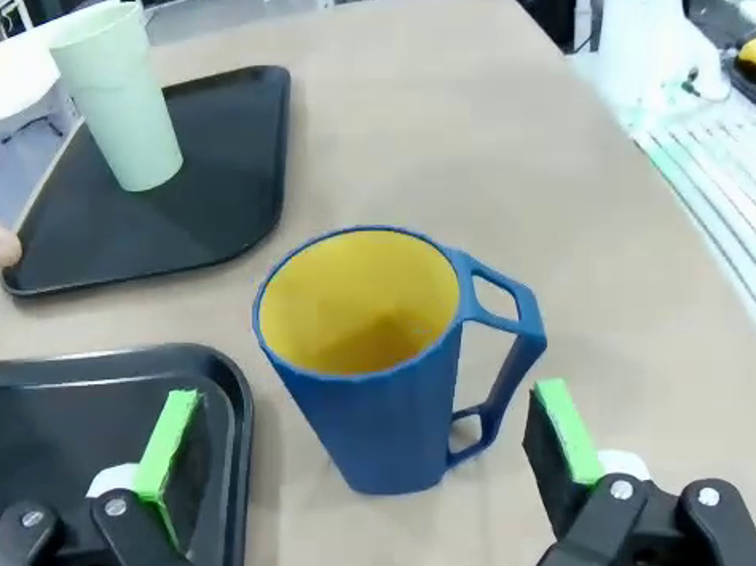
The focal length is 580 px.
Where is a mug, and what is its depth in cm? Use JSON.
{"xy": [359, 314], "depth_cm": 26.0}
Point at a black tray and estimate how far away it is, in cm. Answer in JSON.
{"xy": [19, 429], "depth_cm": 31.5}
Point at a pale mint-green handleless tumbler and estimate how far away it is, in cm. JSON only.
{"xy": [98, 43], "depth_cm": 40.9}
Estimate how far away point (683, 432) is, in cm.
25.6
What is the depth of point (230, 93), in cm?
63.8
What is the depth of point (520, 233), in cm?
39.0
